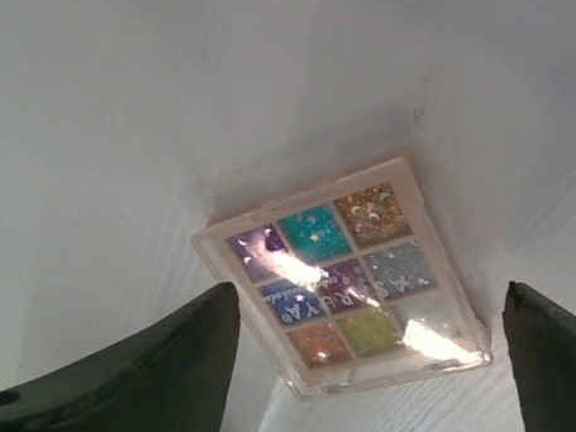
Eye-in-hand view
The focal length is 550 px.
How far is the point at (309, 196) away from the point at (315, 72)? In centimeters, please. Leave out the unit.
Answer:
3.6
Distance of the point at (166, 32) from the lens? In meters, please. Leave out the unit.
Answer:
0.152
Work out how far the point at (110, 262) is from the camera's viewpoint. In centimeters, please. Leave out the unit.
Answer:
20.3
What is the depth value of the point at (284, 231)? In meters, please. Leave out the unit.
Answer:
0.169
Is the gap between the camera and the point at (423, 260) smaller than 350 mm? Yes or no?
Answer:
Yes.
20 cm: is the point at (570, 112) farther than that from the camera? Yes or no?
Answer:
No.
